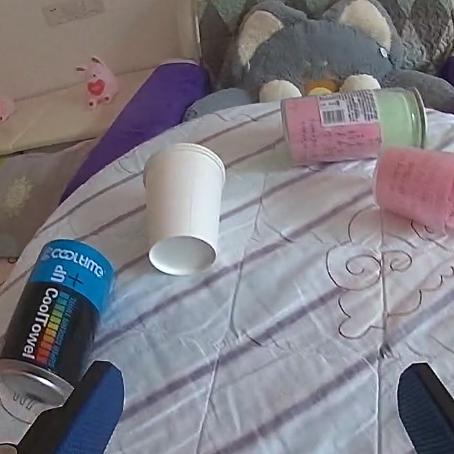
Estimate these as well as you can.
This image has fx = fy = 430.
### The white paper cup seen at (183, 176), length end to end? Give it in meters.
About 0.110m.

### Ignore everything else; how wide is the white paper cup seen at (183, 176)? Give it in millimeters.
About 58mm.

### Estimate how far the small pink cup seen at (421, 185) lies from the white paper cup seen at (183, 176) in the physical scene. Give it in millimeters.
About 187mm.

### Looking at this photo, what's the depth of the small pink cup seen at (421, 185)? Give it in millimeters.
About 304mm.

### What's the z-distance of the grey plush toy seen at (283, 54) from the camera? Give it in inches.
About 35.1in.

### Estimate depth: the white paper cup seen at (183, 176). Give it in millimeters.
About 334mm.

